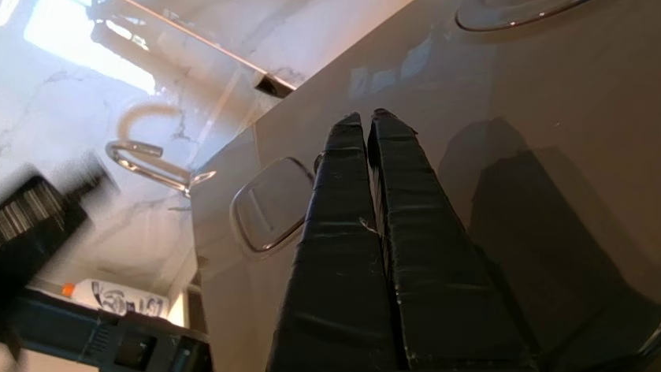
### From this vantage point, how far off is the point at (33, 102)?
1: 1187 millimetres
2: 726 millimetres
1

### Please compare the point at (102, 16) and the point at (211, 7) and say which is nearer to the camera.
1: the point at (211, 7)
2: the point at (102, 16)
1

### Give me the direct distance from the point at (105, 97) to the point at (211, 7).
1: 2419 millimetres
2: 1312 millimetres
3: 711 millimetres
3

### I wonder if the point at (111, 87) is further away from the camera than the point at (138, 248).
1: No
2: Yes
1

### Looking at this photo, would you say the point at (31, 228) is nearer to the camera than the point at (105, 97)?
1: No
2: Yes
2

